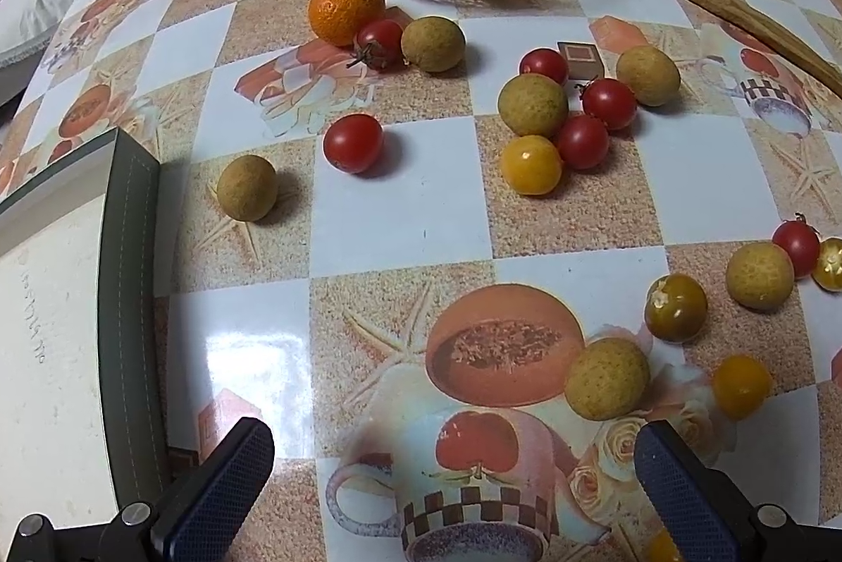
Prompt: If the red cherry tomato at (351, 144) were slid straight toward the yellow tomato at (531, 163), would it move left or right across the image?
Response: right

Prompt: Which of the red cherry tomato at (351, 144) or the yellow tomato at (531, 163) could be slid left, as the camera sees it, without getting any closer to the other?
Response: the red cherry tomato

